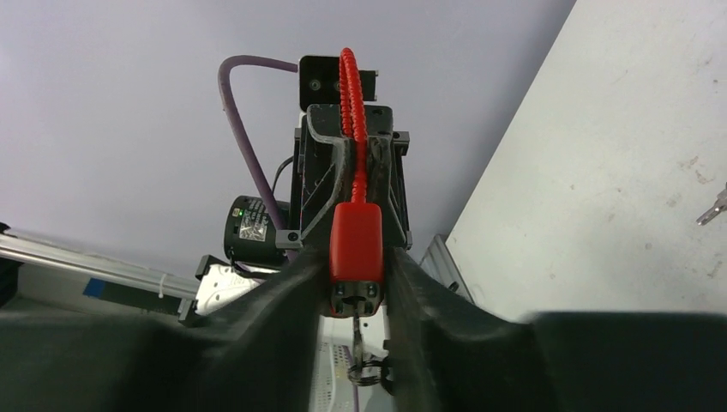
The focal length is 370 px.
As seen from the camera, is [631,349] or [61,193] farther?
[61,193]

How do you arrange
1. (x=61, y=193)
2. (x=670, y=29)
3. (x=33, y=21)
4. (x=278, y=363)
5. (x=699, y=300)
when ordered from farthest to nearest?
(x=61, y=193) > (x=33, y=21) > (x=670, y=29) > (x=699, y=300) > (x=278, y=363)

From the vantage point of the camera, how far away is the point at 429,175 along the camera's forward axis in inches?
29.90

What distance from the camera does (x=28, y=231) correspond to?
74.9 cm

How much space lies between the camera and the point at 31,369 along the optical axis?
3.1 cm

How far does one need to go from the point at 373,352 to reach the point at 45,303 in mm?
3736

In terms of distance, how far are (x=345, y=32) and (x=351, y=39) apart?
0.014 meters

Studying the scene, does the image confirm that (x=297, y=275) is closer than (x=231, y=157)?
Yes

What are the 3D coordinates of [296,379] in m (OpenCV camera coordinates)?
(-0.014, 0.037, 0.079)

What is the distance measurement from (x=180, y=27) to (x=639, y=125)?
66.9 cm

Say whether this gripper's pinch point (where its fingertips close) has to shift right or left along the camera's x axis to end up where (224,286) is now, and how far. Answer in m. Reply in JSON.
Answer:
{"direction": "left", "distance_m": 0.162}

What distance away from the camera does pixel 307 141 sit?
23.5 centimetres

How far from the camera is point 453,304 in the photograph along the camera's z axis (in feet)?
0.279

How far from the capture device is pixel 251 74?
2.109ft

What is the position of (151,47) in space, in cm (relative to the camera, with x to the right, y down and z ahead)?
(-34.8, -26.2, 61.1)

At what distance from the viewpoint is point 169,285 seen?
79.8cm

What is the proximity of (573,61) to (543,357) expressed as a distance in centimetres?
65.3

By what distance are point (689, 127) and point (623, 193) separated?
86 mm

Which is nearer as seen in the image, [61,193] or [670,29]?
[670,29]

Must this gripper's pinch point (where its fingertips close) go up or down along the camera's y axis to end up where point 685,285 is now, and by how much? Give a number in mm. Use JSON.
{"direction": "down", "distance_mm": 53}

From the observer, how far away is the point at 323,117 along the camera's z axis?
0.763 feet

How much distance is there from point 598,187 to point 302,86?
1.253 ft

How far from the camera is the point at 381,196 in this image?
0.527 feet

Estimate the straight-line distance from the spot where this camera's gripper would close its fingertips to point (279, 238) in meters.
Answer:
0.079

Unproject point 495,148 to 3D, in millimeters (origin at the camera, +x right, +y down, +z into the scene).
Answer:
(271, -113, 744)

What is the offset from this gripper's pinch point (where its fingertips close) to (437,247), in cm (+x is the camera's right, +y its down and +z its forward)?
(16.8, 7.2, 64.8)

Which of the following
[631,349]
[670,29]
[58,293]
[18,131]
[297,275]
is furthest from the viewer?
[58,293]
